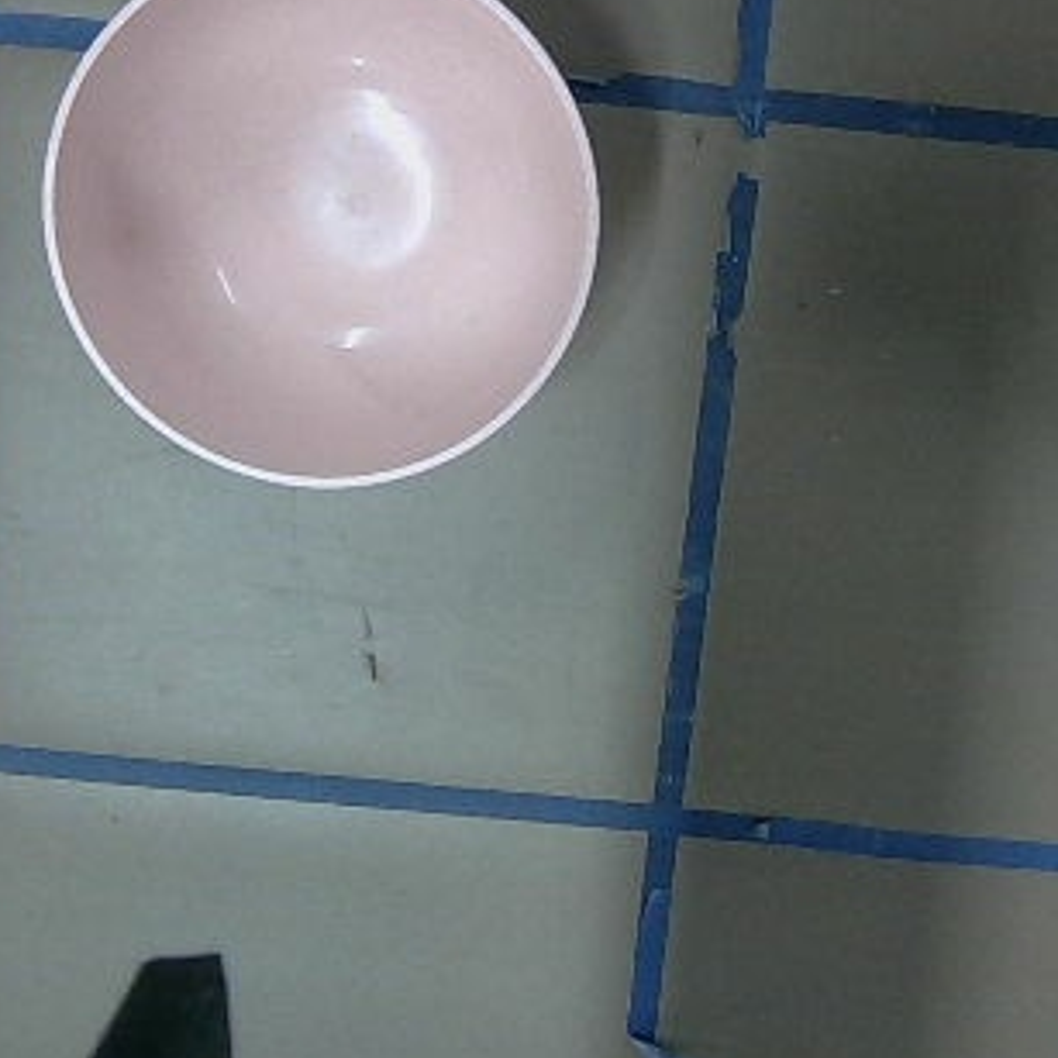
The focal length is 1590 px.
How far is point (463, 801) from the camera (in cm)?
53.2
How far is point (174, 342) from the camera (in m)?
0.468
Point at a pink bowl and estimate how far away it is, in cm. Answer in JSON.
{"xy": [322, 215], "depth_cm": 48.9}
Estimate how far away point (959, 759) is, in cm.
53.0
